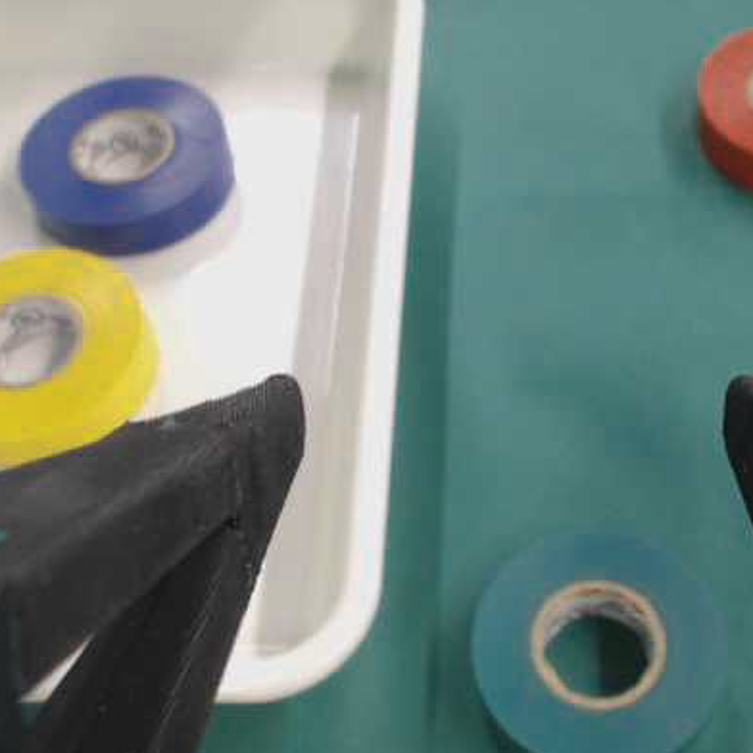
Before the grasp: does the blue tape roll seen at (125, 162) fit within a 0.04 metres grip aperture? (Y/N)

N

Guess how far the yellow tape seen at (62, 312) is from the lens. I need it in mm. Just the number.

413

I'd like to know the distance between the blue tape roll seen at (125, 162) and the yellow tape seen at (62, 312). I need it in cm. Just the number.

7.6

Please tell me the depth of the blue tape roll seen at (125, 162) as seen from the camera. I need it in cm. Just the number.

46.0

